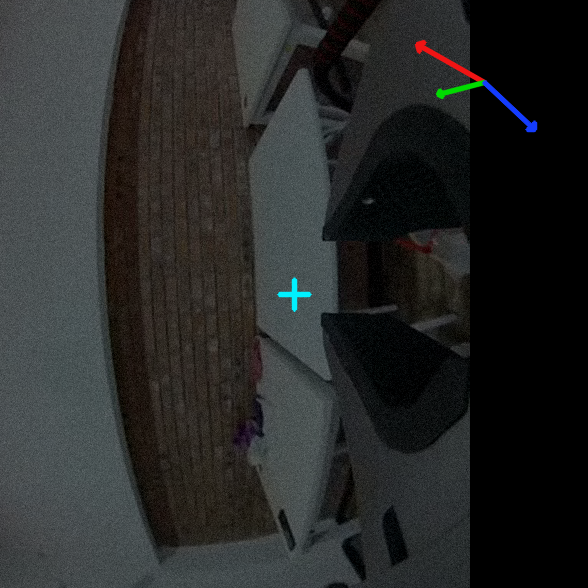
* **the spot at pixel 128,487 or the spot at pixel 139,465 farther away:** The spot at pixel 139,465
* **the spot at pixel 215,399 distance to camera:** 109.9 centimeters
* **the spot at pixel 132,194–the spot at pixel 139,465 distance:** 141.2 centimeters
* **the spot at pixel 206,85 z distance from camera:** 93.5 centimeters
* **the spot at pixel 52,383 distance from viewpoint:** 80.7 centimeters
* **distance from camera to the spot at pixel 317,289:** 55.6 centimeters
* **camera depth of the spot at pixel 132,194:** 93.3 centimeters
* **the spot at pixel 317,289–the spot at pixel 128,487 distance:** 127.2 centimeters
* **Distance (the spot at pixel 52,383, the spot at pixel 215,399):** 75.7 centimeters
